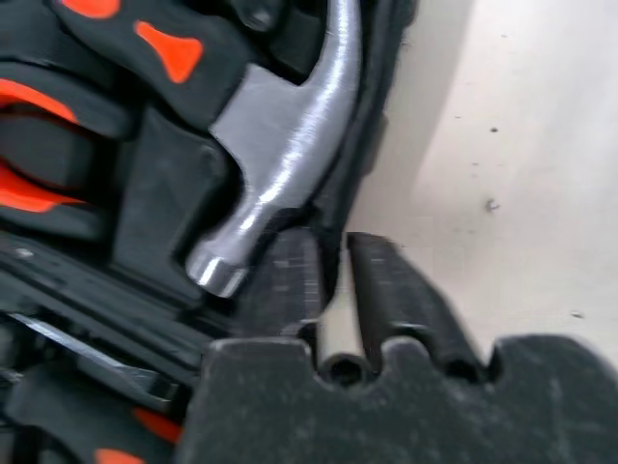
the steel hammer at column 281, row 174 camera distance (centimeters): 10
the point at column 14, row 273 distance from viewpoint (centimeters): 13
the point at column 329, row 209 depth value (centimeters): 10
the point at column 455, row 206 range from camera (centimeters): 11
